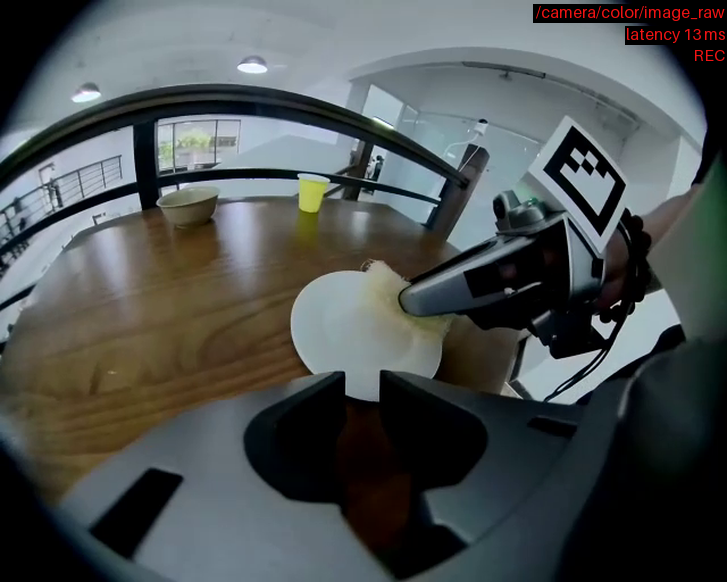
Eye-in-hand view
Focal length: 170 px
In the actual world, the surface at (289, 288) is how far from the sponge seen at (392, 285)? 120 mm
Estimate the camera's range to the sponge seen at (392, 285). 142 mm
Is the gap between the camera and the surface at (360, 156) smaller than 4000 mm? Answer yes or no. yes
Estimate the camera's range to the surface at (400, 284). 142 mm
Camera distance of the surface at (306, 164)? 1712 mm
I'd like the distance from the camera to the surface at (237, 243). 222 mm
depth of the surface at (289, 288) 190 mm
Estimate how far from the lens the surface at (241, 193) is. 1431 mm
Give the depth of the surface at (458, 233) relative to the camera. 2994 mm
